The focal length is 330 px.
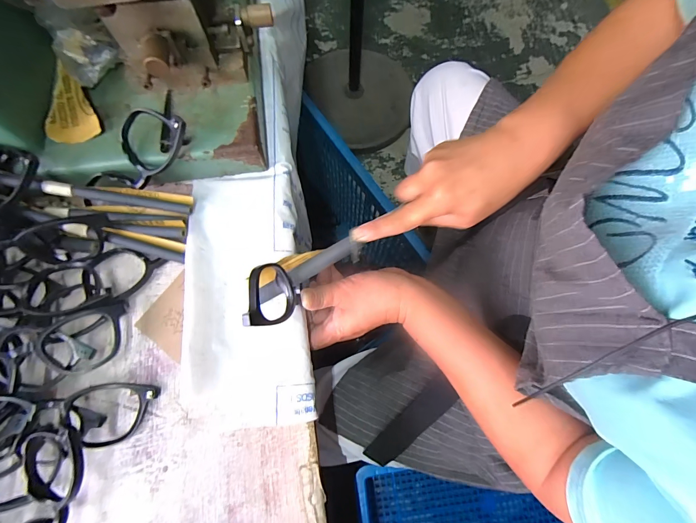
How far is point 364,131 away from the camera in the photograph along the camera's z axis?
1210 millimetres

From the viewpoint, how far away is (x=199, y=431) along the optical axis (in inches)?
10.96

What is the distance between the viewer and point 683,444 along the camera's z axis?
0.127 meters

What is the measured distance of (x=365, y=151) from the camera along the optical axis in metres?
1.199

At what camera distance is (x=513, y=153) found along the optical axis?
0.253m

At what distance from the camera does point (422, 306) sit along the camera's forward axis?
0.971ft

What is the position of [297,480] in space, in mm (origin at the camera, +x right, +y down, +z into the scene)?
(-41, 176, 269)

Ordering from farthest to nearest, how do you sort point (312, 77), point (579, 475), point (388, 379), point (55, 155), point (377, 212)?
1. point (312, 77)
2. point (377, 212)
3. point (388, 379)
4. point (55, 155)
5. point (579, 475)

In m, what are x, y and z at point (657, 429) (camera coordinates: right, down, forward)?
(0.126, 0.068, 0.136)

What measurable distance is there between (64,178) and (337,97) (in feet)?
3.472

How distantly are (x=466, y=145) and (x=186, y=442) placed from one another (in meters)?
0.336

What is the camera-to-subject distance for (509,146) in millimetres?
254

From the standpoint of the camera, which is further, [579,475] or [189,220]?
[189,220]

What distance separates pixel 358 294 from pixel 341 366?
0.211 metres

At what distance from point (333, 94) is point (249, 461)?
1204mm

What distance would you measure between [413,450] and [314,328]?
20.2cm

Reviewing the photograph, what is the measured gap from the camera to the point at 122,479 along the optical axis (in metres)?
0.268

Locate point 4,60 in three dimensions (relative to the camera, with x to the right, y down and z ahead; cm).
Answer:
(-28.2, -16.5, 27.4)

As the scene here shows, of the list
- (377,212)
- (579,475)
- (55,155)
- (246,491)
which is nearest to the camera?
(579,475)

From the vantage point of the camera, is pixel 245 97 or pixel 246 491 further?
pixel 245 97

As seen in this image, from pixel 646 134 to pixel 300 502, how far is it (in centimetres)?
33.6

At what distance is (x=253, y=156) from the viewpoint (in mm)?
318
